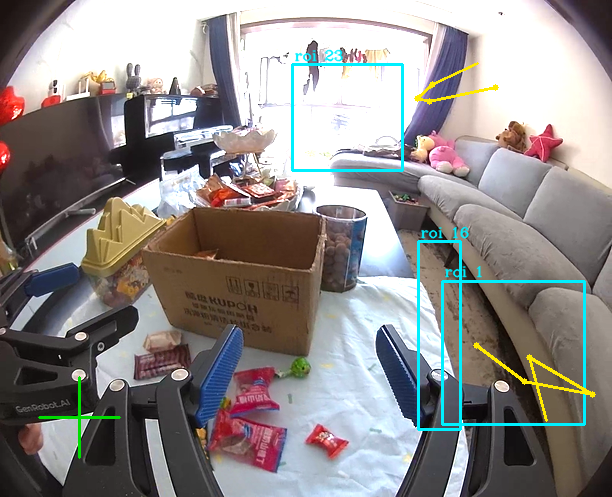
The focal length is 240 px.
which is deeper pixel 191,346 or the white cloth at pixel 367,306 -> I think the white cloth at pixel 367,306.
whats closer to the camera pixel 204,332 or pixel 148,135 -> Pixel 204,332, I think.
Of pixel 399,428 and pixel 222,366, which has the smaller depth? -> That would be pixel 222,366.
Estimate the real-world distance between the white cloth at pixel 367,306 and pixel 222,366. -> approx 0.346 m
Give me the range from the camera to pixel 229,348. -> Close to 0.096 m.
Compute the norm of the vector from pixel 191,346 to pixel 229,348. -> roughly 0.268 m
